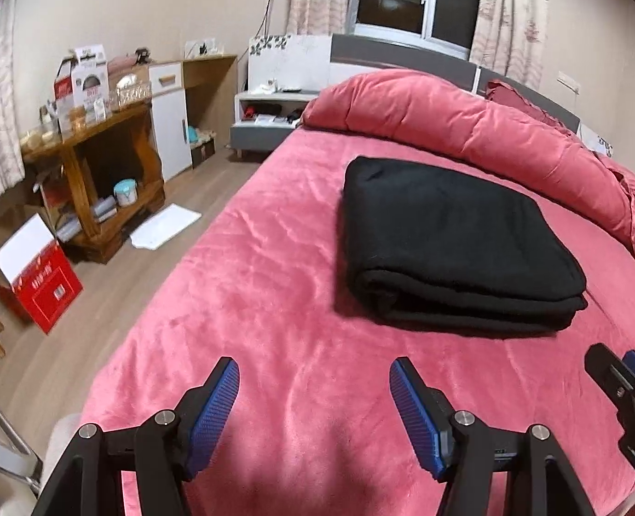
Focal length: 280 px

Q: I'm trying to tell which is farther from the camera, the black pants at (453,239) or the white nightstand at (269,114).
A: The white nightstand.
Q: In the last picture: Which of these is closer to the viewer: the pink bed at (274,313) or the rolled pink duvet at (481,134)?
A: The pink bed.
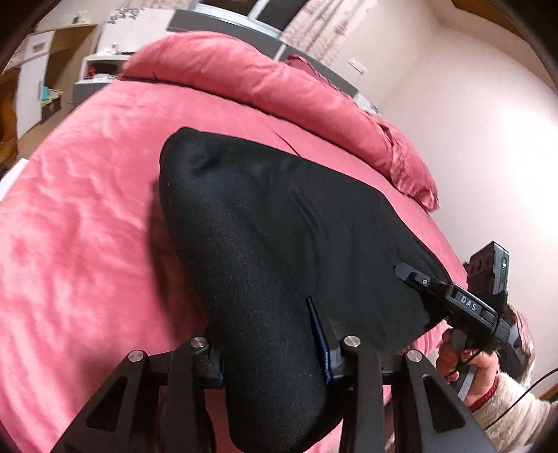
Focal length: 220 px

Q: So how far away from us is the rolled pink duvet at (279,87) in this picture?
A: ~55.6 centimetres.
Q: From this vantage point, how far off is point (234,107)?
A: ~52.4 centimetres.
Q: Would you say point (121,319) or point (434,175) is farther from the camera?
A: Point (434,175).
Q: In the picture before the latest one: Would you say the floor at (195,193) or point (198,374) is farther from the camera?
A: The floor at (195,193).
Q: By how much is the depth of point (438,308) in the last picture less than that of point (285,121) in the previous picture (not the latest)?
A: 139.9 centimetres.
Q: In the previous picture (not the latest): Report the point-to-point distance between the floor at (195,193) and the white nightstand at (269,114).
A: ~75.1 centimetres.
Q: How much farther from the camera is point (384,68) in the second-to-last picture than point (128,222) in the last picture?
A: 131.6 centimetres.
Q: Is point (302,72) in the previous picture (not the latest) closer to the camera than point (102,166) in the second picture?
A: No.
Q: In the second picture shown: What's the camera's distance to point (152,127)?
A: ~28.8 centimetres.
